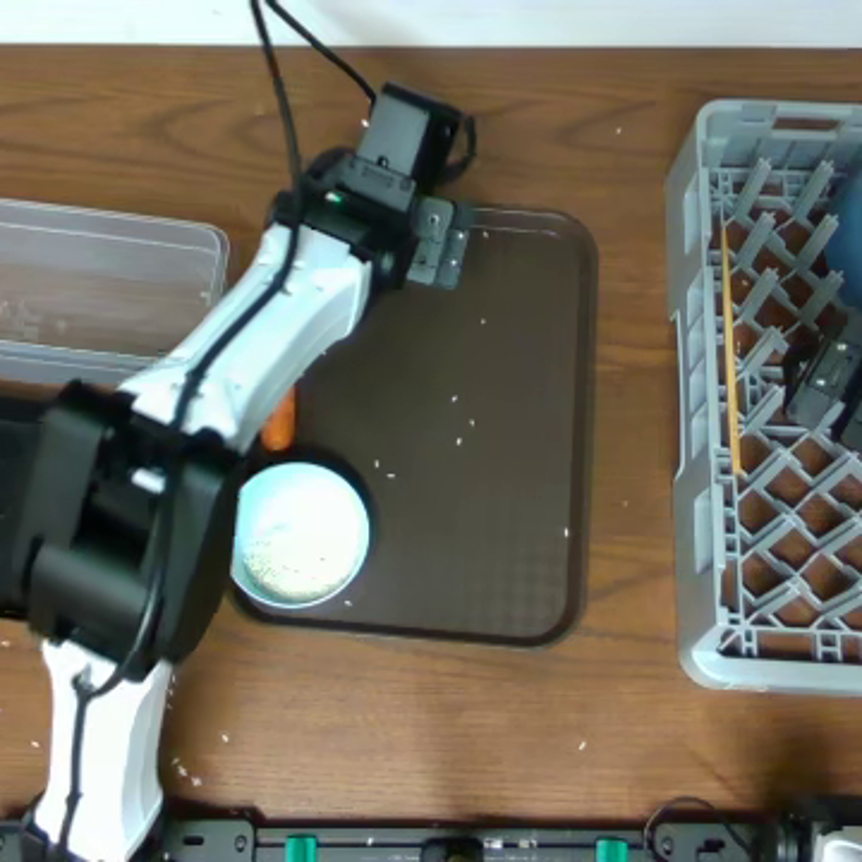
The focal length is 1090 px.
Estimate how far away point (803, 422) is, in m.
0.598
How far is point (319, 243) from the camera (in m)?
0.621
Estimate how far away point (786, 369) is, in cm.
65.0
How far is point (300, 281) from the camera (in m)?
0.597
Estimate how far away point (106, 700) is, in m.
0.562
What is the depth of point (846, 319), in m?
0.579
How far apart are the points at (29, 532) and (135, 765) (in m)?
0.190
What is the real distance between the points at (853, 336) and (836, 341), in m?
0.009
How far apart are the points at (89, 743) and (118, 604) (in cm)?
12.0
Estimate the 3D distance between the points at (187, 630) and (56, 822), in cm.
20.9
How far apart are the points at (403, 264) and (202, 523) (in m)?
0.256
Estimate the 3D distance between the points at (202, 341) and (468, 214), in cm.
34.7
